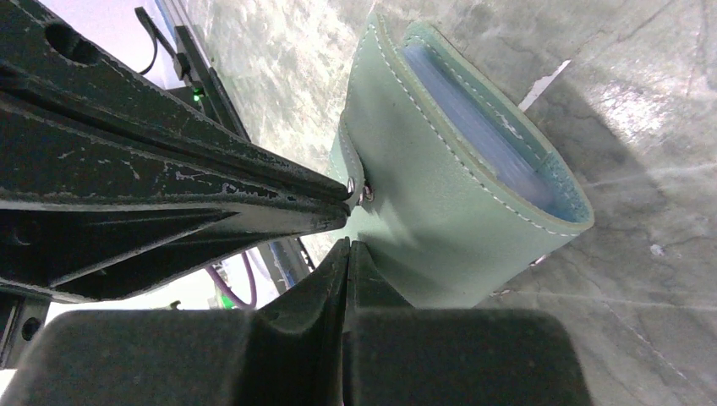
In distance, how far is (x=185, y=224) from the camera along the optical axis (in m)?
0.098

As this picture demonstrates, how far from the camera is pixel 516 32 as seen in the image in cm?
8.8

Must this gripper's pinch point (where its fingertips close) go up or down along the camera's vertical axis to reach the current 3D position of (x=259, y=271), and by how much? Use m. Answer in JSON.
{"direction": "down", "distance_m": 0.065}

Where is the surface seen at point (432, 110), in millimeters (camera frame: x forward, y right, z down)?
(85, 16, -21)

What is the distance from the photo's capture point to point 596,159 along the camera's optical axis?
82 millimetres

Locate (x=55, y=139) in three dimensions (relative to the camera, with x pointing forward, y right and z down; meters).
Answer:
(0.067, -0.057, -0.011)

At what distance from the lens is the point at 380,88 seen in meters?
0.096

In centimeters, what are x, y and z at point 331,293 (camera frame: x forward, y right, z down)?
(8.8, -0.8, 2.2)

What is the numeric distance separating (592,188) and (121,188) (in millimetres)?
103

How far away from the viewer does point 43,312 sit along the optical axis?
0.341 ft

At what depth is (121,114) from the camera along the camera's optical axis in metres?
0.077

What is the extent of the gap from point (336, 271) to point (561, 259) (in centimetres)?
6.1

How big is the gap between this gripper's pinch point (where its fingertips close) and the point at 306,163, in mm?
91

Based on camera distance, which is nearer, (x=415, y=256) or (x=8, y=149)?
(x=8, y=149)

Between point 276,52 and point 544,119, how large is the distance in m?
0.167

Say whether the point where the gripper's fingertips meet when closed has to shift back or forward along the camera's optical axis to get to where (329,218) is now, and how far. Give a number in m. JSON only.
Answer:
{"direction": "back", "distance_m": 0.036}

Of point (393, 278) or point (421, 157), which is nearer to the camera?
point (421, 157)

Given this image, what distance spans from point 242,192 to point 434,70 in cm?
6.2

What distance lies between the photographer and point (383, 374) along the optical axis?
30 mm

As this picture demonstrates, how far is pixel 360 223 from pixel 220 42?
24.3 centimetres

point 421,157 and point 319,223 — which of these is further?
point 319,223

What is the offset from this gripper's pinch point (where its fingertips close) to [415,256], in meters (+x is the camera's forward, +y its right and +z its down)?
(-0.036, 0.021, -0.002)

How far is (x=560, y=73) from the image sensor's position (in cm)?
8.3

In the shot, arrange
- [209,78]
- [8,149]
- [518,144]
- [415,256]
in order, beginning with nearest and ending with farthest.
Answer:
1. [8,149]
2. [518,144]
3. [415,256]
4. [209,78]

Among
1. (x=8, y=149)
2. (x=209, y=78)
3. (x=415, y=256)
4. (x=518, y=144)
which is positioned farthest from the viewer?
(x=209, y=78)

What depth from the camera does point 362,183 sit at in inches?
4.68
